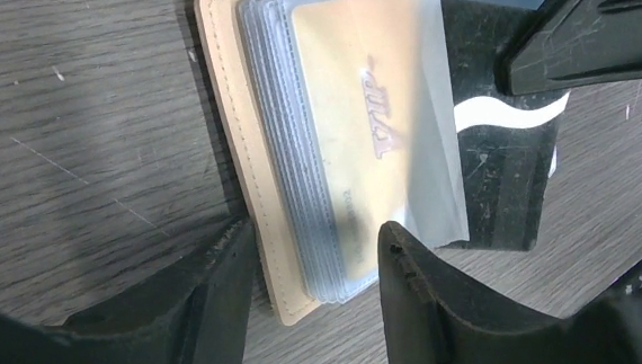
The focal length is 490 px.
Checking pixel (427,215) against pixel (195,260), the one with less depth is pixel (195,260).
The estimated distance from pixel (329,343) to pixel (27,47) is 13 centimeters.
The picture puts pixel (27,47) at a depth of 12 centimeters.
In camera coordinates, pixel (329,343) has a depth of 18 centimeters.
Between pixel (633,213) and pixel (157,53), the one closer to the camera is pixel (157,53).
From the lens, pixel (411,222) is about 17 centimeters away.
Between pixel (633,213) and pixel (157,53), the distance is 29 centimeters.
